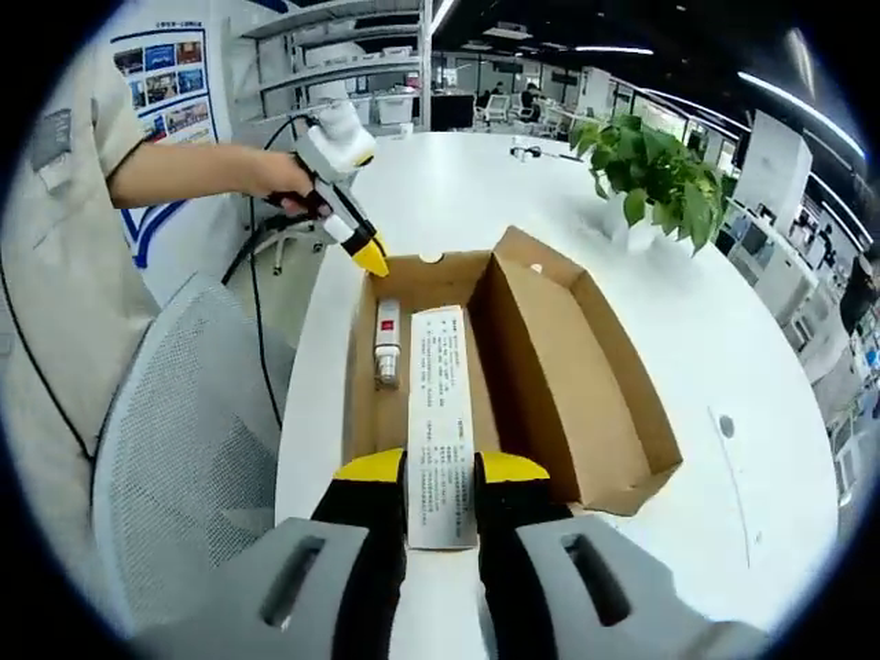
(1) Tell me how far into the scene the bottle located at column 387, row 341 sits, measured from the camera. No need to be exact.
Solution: 32 cm
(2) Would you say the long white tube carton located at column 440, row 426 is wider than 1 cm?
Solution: Yes
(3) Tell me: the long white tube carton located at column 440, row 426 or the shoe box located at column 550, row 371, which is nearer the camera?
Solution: The long white tube carton
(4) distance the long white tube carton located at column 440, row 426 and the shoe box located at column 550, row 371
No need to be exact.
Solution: 15 cm
